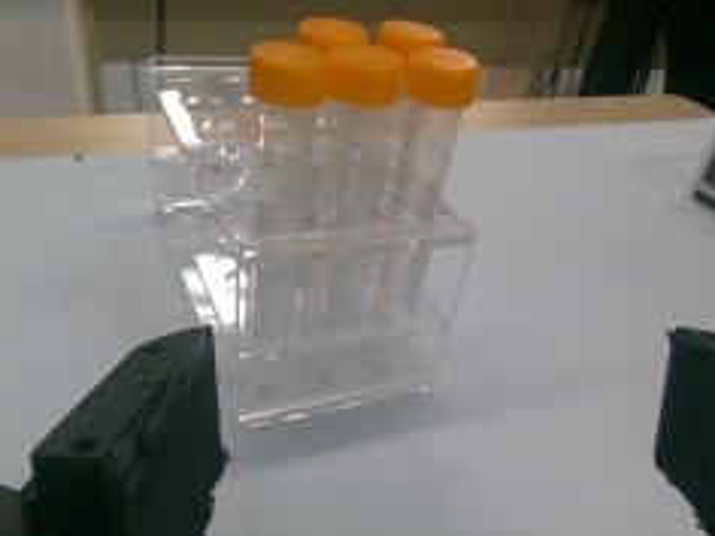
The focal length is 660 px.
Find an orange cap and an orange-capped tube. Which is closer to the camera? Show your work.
Orange cap: pixel (286, 65), depth ≈ 16.7 cm
Orange-capped tube: pixel (325, 34), depth ≈ 18.8 cm
Comparison: 16.7 < 18.8
Closer: orange cap
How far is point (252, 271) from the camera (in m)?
0.196
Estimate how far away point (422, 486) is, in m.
0.223
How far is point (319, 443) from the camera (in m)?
0.231
